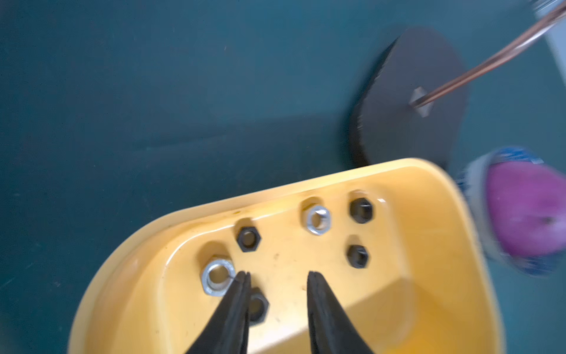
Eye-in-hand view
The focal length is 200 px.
What's the depth of the black nut near [248, 239] in this frame? Roughly is fine. Spell it out.
one hundred fifty-eight millimetres
Relative to the hand, does the black nut near [248, 239] fall on the left or right?
left
